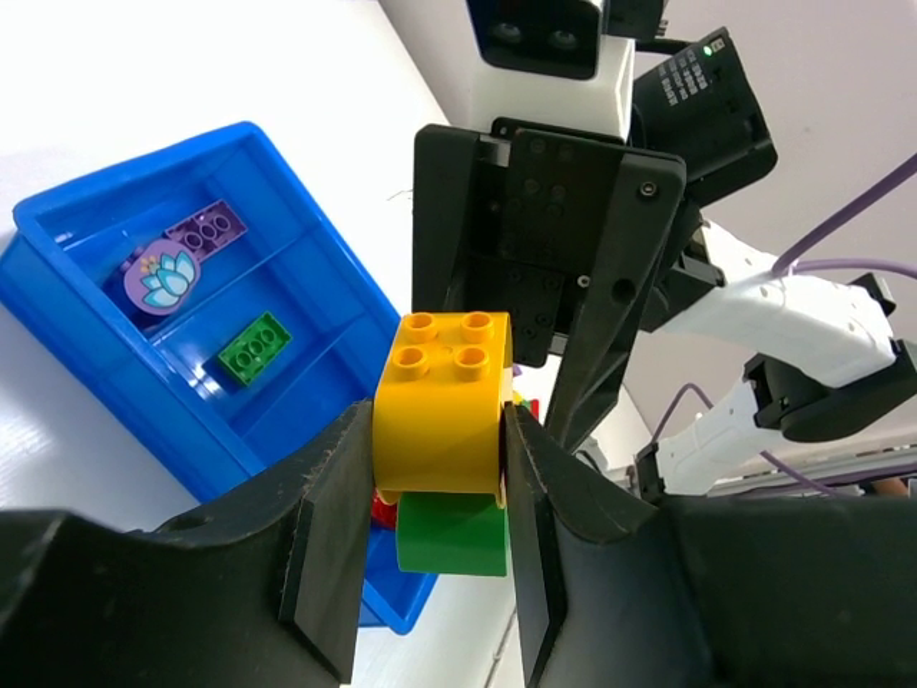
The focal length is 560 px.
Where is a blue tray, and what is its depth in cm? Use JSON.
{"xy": [215, 430], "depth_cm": 32.5}
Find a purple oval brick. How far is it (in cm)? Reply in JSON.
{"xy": [164, 275], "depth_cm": 38.1}
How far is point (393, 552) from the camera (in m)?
0.462
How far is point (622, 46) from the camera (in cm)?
17.8
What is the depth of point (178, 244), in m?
0.399
